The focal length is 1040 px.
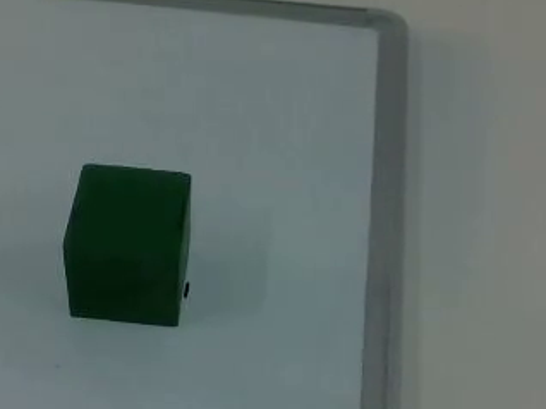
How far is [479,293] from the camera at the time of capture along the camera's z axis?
493mm

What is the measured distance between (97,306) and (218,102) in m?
0.161

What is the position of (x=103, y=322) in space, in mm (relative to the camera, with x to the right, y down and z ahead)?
(-75, 52, 460)

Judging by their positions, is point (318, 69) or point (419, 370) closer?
point (419, 370)

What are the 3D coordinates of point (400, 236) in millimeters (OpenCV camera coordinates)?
(61, 16, 511)

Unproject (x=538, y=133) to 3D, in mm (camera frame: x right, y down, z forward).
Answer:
(139, -37, 574)

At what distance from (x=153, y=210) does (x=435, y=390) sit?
144 millimetres

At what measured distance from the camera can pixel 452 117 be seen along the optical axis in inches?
22.78

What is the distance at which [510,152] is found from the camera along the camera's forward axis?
0.562 metres

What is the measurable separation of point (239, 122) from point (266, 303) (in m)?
0.123

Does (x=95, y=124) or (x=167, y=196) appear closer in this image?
(x=167, y=196)

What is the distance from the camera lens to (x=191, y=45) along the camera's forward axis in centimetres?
60.2

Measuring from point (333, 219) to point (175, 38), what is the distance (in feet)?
0.530

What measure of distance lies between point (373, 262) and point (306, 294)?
0.128ft

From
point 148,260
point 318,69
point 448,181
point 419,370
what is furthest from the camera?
point 318,69

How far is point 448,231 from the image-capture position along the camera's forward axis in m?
0.520

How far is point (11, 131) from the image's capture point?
1.784ft

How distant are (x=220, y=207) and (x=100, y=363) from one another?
0.357 feet

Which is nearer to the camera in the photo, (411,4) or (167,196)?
(167,196)

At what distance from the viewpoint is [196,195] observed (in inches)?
20.48

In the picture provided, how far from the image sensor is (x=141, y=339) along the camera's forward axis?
0.455 meters

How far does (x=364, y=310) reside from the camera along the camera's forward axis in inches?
18.75

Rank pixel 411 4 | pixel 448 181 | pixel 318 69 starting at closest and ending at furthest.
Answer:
pixel 448 181 < pixel 318 69 < pixel 411 4
